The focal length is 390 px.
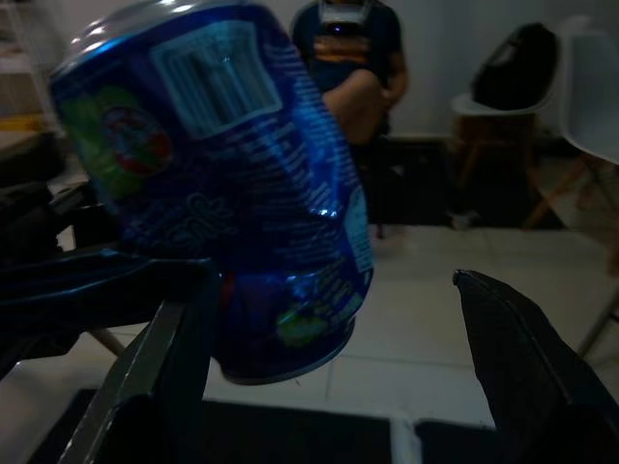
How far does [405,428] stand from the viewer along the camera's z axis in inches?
34.17

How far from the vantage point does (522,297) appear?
89 millimetres

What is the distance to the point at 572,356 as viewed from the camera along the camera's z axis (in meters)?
0.074

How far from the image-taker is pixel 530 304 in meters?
0.086

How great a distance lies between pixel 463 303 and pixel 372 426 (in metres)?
0.891

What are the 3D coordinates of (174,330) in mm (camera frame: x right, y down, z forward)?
(-26, 20, 76)

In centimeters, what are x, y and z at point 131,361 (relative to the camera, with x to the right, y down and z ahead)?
(-3.2, 2.4, 7.1)

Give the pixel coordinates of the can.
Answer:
(233,204)

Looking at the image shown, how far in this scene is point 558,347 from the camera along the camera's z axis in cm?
7.5

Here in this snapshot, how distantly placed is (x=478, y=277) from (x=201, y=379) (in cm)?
7.0

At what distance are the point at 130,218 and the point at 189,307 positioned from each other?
0.038 meters

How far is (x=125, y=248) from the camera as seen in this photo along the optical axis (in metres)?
0.105

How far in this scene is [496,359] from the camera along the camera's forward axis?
84 millimetres

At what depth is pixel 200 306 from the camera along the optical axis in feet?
0.287
